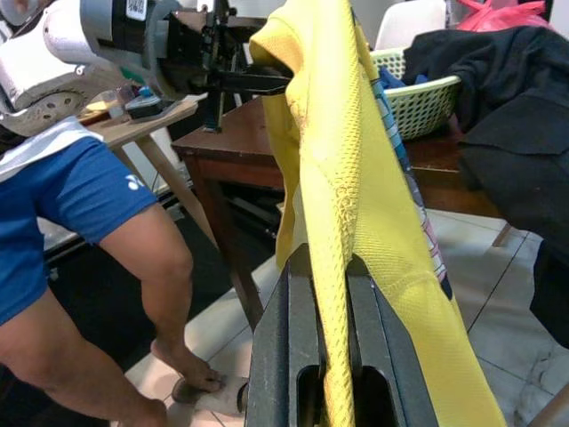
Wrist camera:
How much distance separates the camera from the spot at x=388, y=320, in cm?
It's about 7.3 cm away.
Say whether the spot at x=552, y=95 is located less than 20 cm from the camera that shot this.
no
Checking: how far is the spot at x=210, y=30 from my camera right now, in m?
About 0.245 m.
